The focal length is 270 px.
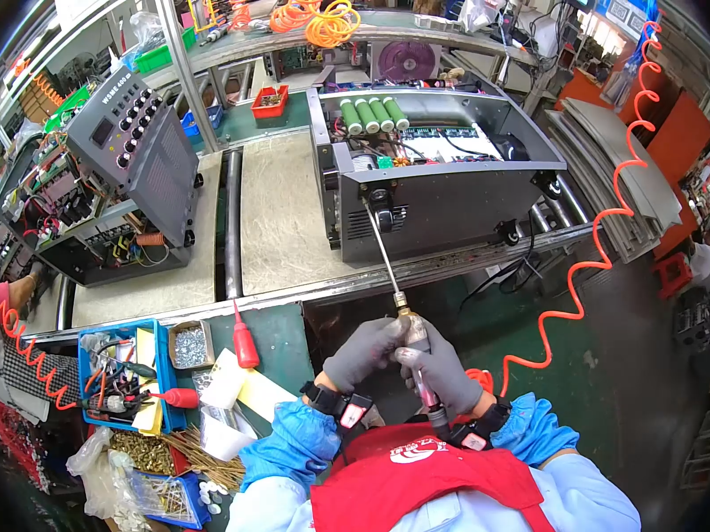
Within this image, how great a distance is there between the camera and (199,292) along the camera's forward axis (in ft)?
2.16

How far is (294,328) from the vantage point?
60.1 cm

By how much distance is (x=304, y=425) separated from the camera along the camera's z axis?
32.1cm

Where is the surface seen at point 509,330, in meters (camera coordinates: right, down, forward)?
(0.938, 0.396, 1.433)

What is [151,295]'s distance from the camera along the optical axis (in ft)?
2.09

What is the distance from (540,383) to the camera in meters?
1.34

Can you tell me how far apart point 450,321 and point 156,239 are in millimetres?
1437

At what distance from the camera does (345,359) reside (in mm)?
365

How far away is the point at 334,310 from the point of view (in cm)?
110.3

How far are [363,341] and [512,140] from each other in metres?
0.69

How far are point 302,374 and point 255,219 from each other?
455 mm

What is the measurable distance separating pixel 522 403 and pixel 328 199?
1.763ft

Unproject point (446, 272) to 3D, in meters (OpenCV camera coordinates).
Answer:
(0.256, 0.018, 0.734)

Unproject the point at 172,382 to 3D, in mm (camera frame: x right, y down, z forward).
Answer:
(-435, 279, 500)

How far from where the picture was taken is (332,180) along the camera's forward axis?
0.45m

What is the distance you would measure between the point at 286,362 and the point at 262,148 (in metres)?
0.74

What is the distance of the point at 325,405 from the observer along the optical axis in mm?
347

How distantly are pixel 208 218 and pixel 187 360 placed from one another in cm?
43.4
